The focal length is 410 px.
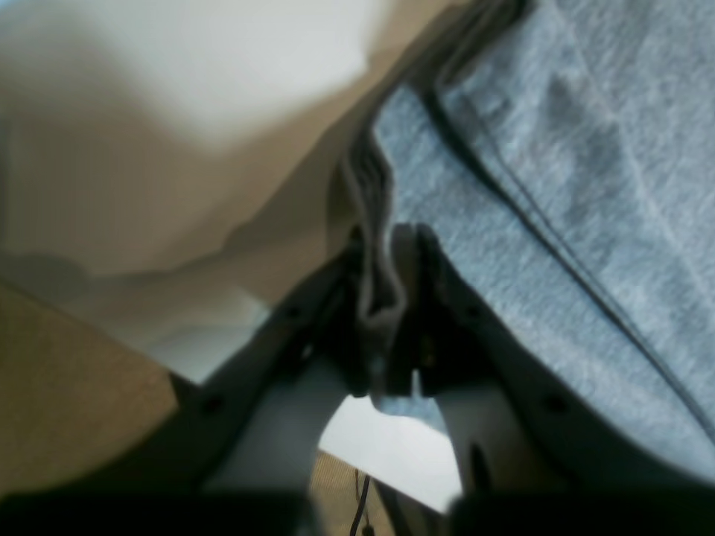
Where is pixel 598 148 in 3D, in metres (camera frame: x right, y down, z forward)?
(0.089, -0.044, 0.143)

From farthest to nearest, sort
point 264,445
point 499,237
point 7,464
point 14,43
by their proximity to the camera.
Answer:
1. point 7,464
2. point 499,237
3. point 14,43
4. point 264,445

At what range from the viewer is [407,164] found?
5.10 inches

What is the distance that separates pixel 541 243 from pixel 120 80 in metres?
0.140

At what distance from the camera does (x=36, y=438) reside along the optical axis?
0.725 metres

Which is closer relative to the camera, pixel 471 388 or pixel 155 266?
pixel 471 388

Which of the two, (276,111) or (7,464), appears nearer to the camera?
(276,111)

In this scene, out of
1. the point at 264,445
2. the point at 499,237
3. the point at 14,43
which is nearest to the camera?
the point at 264,445

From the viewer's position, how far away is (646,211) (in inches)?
6.06

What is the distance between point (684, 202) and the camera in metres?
0.160

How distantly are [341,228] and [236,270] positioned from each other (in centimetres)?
3.4

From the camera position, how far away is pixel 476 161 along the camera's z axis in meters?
0.133

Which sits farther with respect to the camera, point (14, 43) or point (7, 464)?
point (7, 464)

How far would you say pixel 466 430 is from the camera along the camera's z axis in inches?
3.22

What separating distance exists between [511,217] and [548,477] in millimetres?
105

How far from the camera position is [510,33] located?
0.126m

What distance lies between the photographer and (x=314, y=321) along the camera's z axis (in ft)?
0.272

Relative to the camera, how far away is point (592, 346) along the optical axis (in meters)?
0.167

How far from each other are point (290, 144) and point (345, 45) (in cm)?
3.2

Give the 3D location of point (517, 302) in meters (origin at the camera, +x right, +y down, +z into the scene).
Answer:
(0.061, 0.013, 0.151)

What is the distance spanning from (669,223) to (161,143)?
19.0 centimetres

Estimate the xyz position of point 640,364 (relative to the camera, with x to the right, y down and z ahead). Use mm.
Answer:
(130, 44, 175)

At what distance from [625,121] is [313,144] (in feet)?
0.390
